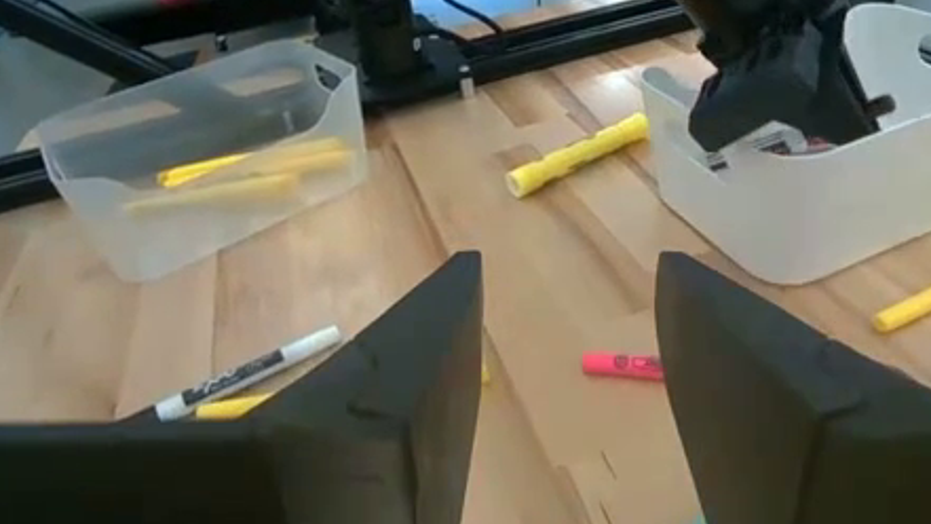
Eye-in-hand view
gripper lateral delta to the white tray near (896, 140)	Right by 0.167 metres
the white tray near (896, 140) ahead of fingertips along the tool axis	0.201 metres
